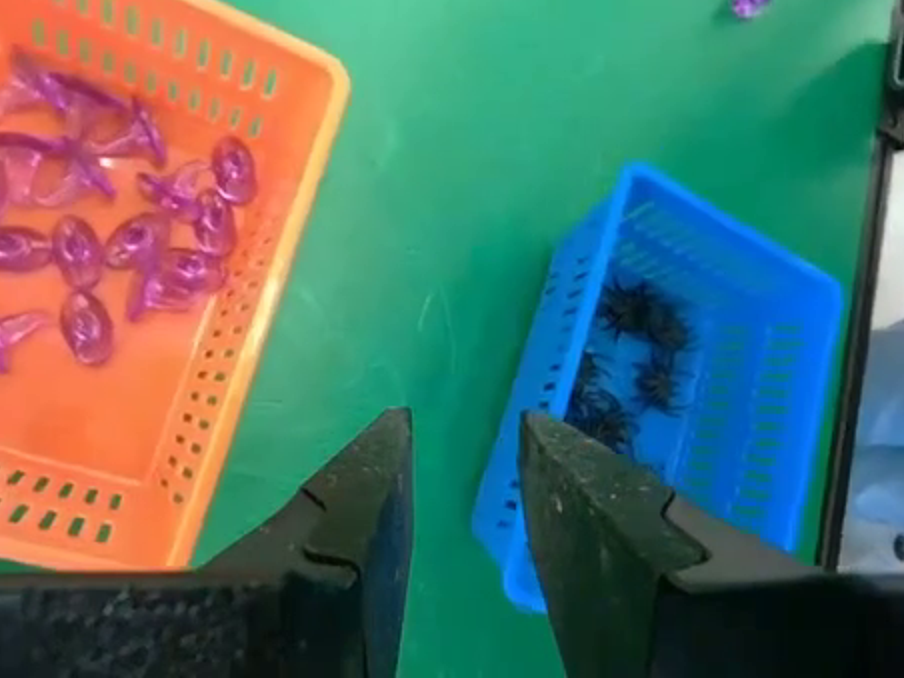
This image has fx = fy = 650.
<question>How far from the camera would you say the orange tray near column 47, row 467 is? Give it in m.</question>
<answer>Approximately 0.199 metres.</answer>
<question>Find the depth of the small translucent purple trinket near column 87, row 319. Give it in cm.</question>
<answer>Approximately 20.8 centimetres.</answer>
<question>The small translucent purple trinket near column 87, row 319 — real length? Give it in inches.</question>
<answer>Approximately 0.9 inches.</answer>
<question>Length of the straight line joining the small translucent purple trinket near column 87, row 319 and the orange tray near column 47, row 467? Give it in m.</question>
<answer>Approximately 0.047 metres.</answer>
